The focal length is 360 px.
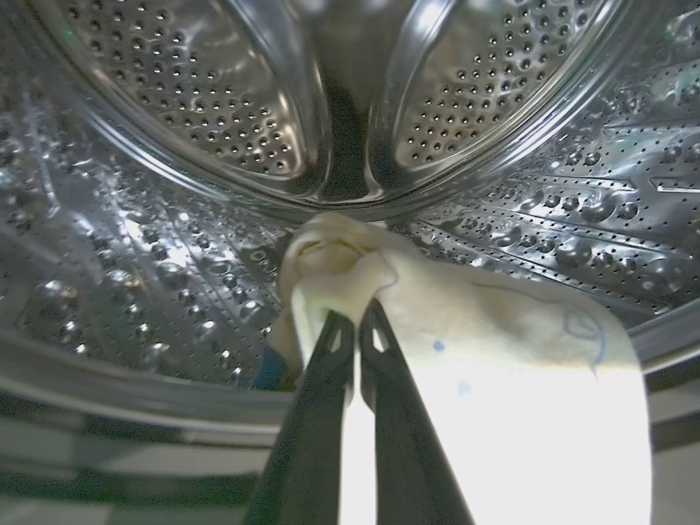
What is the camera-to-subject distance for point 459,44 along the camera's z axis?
29.5 cm

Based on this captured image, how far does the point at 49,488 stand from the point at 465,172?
364 millimetres

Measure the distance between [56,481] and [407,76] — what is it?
349mm

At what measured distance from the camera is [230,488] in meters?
0.148

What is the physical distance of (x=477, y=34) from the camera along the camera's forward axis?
28.9 centimetres

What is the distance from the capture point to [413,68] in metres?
0.310

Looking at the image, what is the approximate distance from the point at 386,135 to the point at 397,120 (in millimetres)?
17

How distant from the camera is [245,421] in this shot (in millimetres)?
162

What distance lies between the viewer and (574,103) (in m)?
0.288

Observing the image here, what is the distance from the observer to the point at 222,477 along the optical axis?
15.0 cm

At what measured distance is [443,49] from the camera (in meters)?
0.299

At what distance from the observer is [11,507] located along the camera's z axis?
0.107 metres

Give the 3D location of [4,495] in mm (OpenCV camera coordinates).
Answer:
(-110, 74, 107)

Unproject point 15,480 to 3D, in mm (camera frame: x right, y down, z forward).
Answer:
(-110, 72, 112)

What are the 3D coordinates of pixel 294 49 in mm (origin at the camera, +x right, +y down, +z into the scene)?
(-48, -180, 293)
